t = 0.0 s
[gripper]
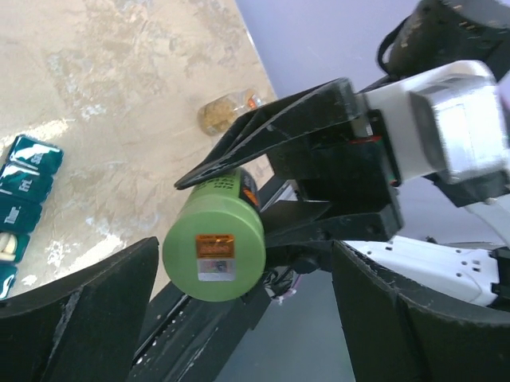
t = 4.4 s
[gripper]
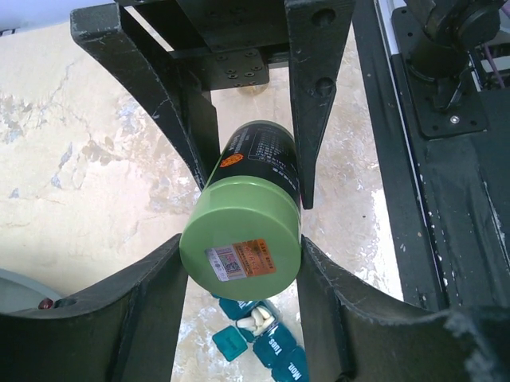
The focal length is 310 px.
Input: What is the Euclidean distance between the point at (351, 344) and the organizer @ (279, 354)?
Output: 266 mm.
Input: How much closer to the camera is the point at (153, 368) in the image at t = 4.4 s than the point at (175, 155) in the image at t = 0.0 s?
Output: 343 mm.
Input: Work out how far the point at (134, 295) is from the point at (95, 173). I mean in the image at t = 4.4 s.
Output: 421 mm.
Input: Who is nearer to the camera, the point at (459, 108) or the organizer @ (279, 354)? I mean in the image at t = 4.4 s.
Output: The organizer @ (279, 354).
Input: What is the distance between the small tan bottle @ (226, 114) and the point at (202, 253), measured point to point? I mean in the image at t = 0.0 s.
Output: 336 mm.
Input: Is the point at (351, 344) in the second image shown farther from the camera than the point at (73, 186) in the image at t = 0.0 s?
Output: No.
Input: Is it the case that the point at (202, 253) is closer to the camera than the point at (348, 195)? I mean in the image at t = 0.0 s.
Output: Yes.
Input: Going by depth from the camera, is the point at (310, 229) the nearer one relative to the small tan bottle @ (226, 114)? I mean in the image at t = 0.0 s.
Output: Yes.
